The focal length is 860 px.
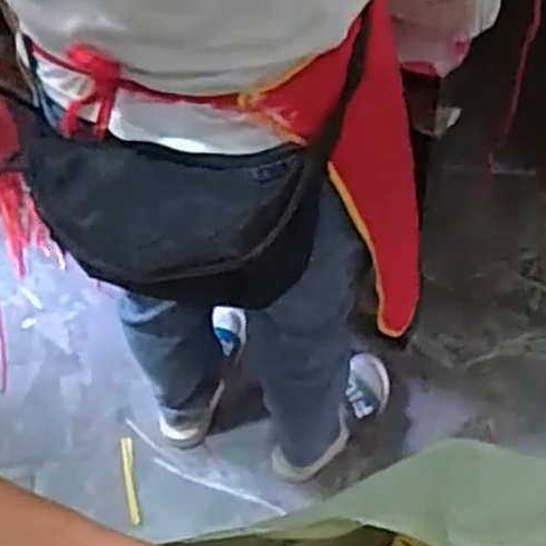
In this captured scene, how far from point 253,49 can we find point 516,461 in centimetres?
30.9

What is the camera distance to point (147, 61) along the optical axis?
0.588m

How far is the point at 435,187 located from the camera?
1385 millimetres

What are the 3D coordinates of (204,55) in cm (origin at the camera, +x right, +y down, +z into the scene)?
(-4.3, -13.8, 57.2)

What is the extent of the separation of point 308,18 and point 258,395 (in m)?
0.880

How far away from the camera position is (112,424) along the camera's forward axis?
4.489 ft

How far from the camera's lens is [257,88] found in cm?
60.9

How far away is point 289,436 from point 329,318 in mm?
439

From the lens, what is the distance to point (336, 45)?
0.587 metres

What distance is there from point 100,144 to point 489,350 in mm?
867

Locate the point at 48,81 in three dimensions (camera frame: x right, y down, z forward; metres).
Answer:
(-0.170, -0.145, 0.693)

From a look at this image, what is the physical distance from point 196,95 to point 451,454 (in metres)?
0.307

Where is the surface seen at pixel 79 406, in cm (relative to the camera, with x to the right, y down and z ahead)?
(-30.9, 21.5, 140.1)

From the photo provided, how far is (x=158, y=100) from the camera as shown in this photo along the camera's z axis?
0.647 m

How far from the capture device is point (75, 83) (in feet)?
2.196

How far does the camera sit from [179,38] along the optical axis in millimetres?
558

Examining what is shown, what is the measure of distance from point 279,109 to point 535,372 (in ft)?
2.876

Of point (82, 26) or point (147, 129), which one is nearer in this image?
point (82, 26)

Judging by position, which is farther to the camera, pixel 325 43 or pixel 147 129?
pixel 147 129

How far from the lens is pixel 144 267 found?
64.6 centimetres
